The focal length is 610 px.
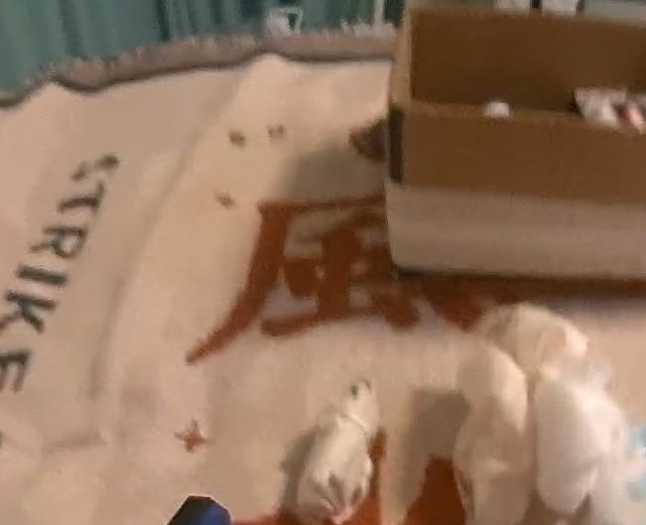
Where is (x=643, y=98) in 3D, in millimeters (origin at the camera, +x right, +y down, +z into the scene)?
(224, -126, 389)

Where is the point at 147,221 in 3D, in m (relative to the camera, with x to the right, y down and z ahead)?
(-0.125, -0.030, 0.421)

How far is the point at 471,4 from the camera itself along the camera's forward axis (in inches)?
73.97

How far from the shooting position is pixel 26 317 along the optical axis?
37.5cm

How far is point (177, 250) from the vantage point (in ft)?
1.293

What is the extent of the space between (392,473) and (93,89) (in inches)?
20.58

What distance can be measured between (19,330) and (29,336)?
1.2 centimetres

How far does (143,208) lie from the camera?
0.433 meters

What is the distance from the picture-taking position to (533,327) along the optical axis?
239 millimetres

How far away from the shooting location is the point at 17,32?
4.107 feet

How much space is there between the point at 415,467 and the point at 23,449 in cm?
21.4

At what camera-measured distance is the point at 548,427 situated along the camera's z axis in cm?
19.8

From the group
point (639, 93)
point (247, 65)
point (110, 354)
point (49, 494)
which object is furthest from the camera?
point (247, 65)

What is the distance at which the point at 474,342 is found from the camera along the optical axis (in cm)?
30.3

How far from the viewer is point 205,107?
52.8cm

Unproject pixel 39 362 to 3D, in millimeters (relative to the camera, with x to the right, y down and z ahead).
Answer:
(-177, 55, 346)

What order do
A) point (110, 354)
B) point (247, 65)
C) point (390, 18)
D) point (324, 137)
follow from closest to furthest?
point (110, 354)
point (324, 137)
point (247, 65)
point (390, 18)

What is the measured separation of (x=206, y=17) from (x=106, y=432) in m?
2.174

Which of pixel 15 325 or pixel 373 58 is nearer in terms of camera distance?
pixel 15 325

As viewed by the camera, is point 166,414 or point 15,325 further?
point 15,325

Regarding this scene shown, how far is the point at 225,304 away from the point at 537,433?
0.205 meters

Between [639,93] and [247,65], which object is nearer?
[639,93]

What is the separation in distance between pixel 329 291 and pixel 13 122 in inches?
16.29
